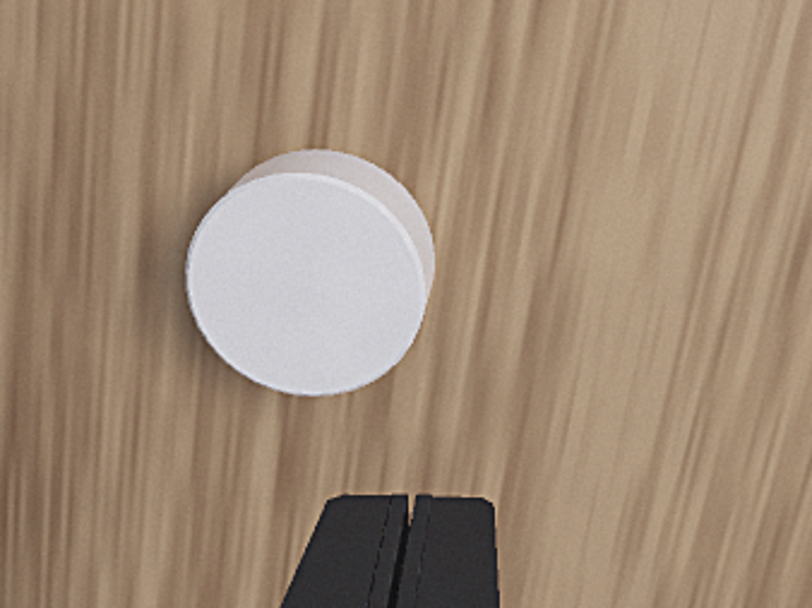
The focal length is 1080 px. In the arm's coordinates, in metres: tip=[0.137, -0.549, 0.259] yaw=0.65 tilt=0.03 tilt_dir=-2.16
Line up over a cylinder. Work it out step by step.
Cylinder: pixel (311, 272)
Going straight down, the gripper lands at: (503, 113)
Error right in the picture: about -0.044 m
Error up in the picture: about -0.035 m
Picture right, in the arm's axes = (cos(yaw), sin(yaw)) = (cos(0.65), sin(0.65)) = (0.796, 0.605)
Picture up, in the arm's axes = (-sin(yaw), cos(yaw)) = (-0.605, 0.796)
Move = error right * picture right + error up * picture up = -0.044 * (0.796, 0.605) + (-0.035) * (-0.605, 0.796) = (-0.014, -0.054) m
Goal = tip + move = (0.137, -0.549) + (-0.014, -0.054) = (0.123, -0.603) m
Length of the move = sqrt((-0.014)^2 + (-0.054)^2) = 0.056 m
Lined up before moving (within 0.02 m)? 0.056 >= 0.02, so no
